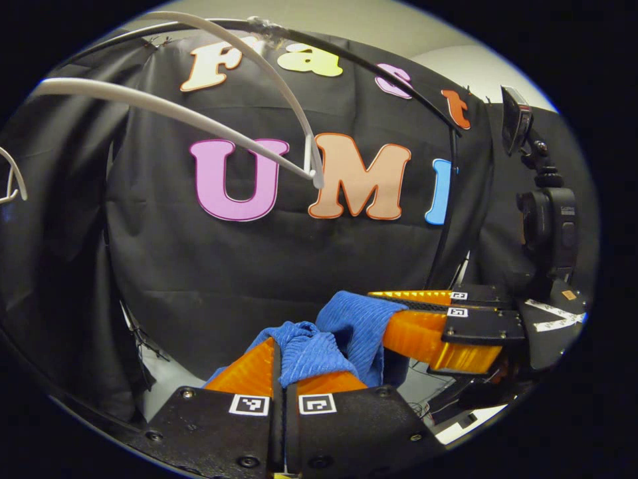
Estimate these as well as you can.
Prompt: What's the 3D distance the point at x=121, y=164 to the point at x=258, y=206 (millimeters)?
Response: approx. 564 mm

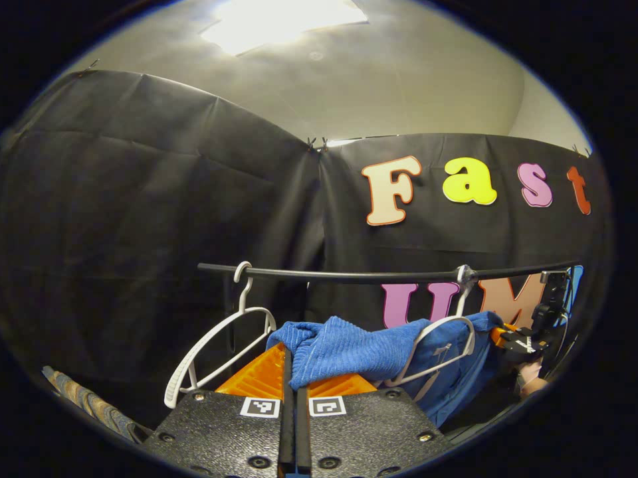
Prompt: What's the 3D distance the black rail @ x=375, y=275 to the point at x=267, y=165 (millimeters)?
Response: approx. 697 mm

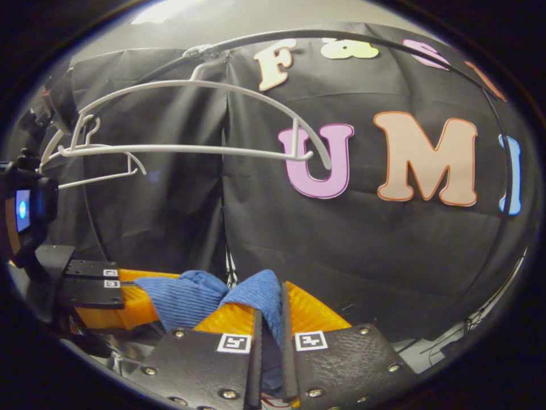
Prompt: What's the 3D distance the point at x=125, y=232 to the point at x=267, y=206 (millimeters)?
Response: approx. 578 mm

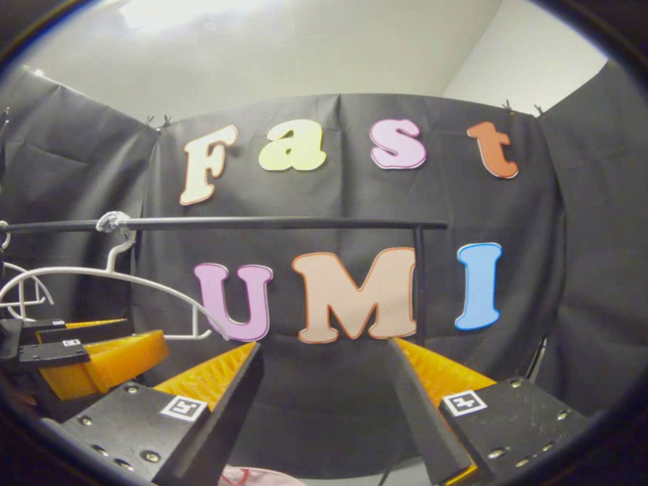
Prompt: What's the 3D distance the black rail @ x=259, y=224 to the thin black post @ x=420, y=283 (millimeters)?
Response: approx. 255 mm

